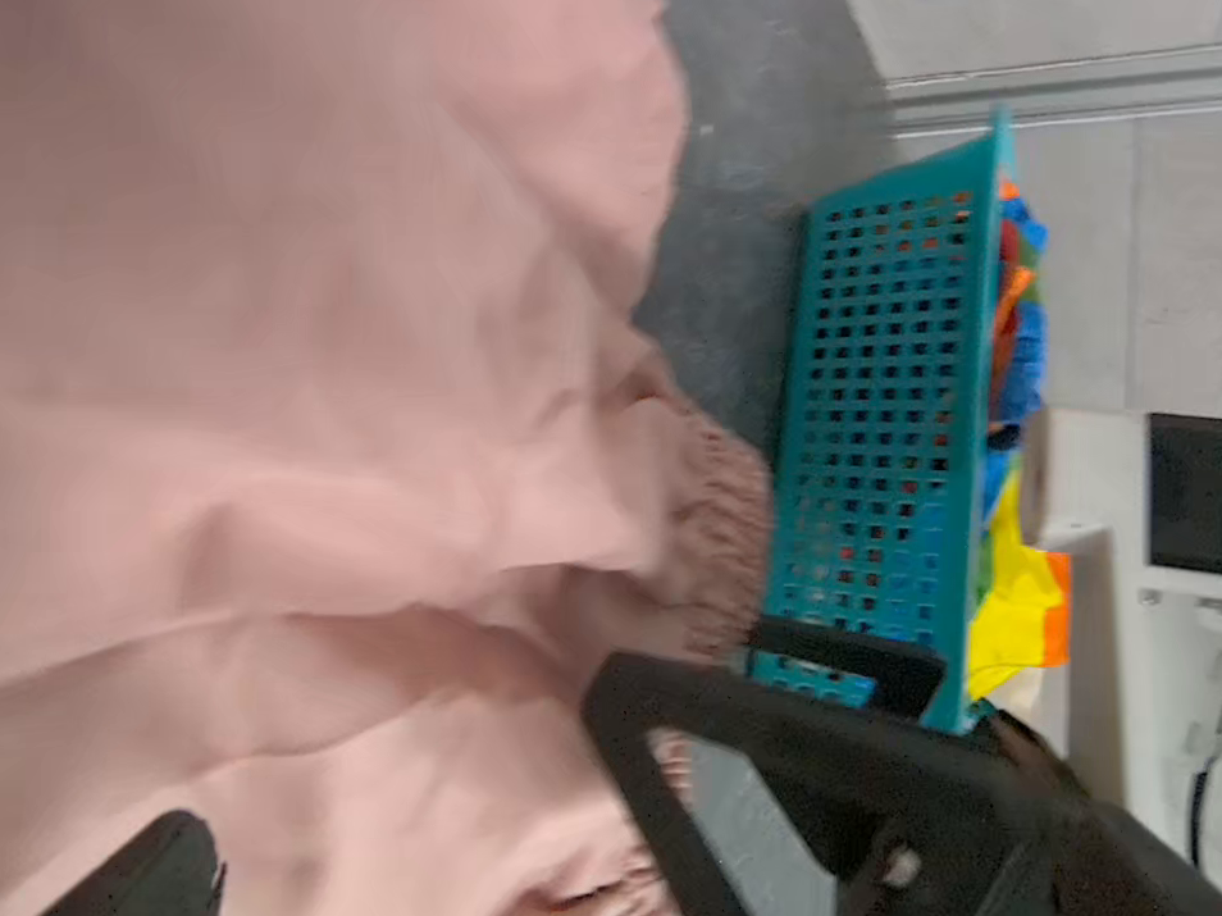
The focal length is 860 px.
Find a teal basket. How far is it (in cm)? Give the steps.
Pixel: (901, 245)
Edge pixels: (786, 411), (985, 424)
Apparent size = √((985 - 786)² + (424 - 411)²) = 199 px
Actual size ≈ 10.1 cm
Depth = focal length × actual size / apparent size = 860 × 10.1 / 199 = 43.6 cm
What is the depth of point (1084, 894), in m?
0.090
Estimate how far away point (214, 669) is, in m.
0.136
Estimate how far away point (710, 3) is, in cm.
35.9
